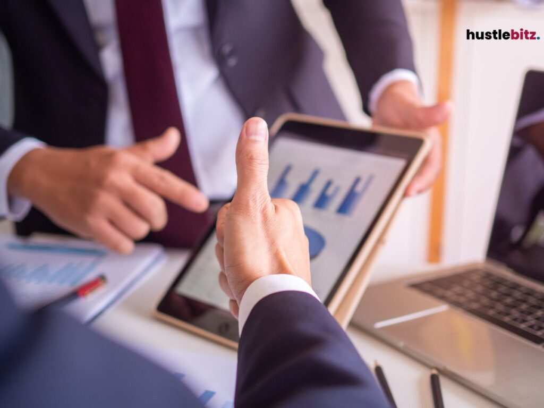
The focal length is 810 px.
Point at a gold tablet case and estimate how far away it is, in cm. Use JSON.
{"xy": [366, 252], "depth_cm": 72.6}
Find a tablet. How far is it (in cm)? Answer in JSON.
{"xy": [328, 205], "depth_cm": 77.3}
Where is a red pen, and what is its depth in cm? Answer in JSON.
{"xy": [77, 293], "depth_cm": 82.3}
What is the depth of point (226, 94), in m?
0.982
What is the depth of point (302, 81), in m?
1.030
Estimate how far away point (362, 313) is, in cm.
76.9
